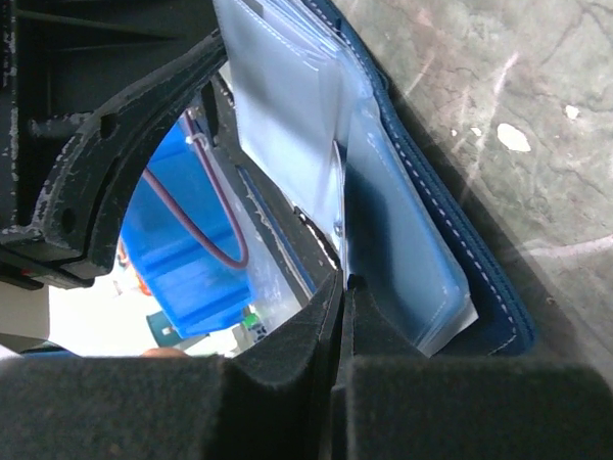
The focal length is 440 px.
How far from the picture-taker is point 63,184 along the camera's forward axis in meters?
0.14

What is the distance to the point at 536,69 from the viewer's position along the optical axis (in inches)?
2.90

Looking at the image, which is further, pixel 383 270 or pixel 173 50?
pixel 173 50

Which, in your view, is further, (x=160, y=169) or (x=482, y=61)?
(x=160, y=169)

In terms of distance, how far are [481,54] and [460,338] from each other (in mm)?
77

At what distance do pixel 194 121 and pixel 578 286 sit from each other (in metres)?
0.44

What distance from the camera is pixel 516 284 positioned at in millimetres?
103

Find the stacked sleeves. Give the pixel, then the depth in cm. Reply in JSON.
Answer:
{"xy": [414, 231], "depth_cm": 12.0}

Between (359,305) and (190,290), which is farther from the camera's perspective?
(190,290)

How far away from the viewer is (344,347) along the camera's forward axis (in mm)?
85

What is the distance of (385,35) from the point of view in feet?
0.37

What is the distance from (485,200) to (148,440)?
0.09m

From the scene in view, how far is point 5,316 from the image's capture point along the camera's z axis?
6.04 inches

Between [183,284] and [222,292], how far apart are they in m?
0.07

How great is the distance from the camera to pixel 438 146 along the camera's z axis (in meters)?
0.11

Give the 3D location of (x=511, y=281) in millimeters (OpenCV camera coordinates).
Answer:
(51, 13, 104)

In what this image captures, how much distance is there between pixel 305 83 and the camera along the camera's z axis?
0.496 ft

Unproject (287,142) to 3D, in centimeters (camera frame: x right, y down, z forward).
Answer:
(-0.7, -3.6, 18.3)
